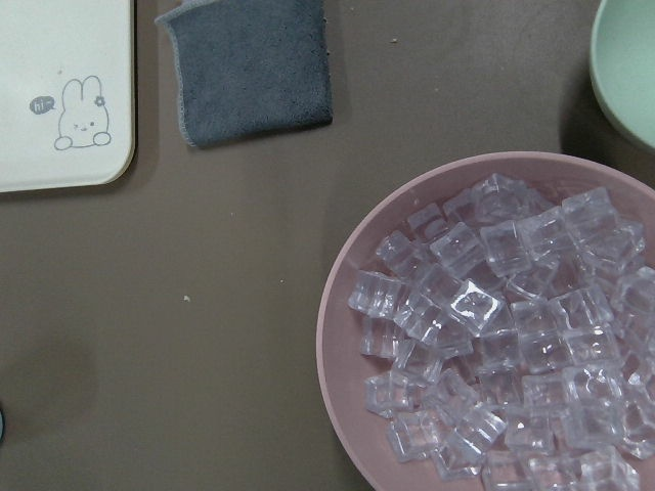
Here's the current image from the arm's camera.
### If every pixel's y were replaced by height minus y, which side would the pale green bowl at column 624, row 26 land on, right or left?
right

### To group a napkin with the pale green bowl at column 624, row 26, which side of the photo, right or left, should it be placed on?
right

